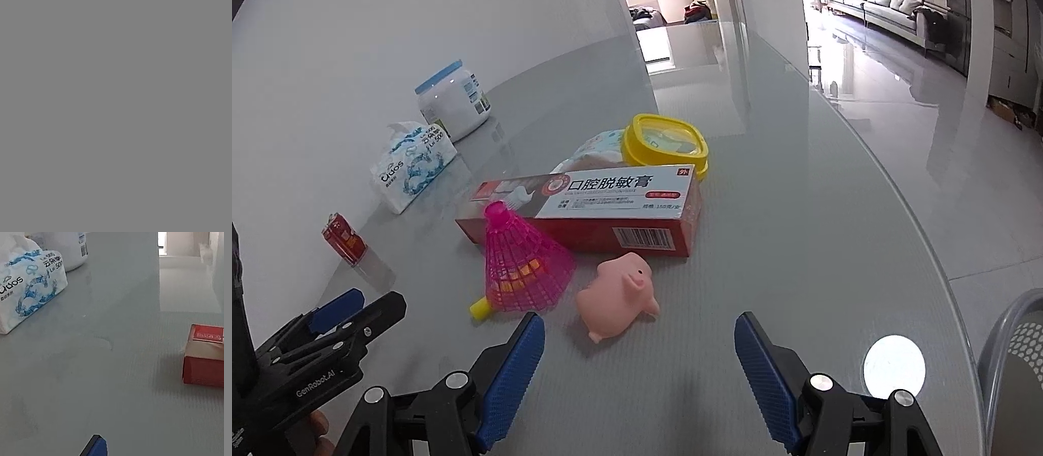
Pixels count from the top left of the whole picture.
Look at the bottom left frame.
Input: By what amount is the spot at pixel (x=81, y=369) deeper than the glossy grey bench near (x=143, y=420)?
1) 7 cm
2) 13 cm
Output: 1)
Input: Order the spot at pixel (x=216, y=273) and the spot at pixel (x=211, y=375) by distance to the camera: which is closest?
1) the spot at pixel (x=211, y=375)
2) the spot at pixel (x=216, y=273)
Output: 1)
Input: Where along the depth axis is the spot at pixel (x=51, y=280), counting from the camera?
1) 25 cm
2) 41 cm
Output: 2)
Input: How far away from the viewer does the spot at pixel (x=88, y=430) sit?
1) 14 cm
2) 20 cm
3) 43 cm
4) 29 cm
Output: 2)
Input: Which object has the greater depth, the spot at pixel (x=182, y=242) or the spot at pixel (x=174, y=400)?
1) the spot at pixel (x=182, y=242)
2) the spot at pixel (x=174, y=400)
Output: 1)
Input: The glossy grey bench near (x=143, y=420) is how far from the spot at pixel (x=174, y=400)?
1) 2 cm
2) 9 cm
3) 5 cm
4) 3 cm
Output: 4)
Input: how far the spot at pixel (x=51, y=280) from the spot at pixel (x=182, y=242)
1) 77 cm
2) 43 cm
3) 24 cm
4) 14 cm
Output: 2)
